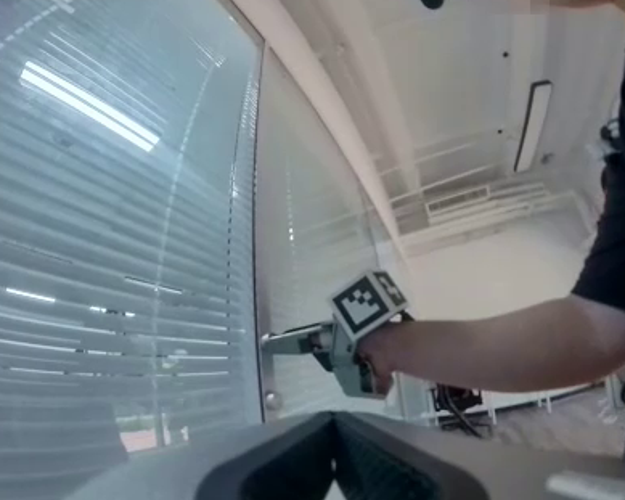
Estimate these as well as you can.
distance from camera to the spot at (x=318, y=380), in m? 0.504 m
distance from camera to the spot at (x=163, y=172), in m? 0.349 m
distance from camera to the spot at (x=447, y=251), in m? 3.163 m
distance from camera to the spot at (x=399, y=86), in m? 1.971 m
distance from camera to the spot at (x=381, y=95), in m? 2.056 m
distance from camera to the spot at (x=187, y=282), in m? 0.325 m
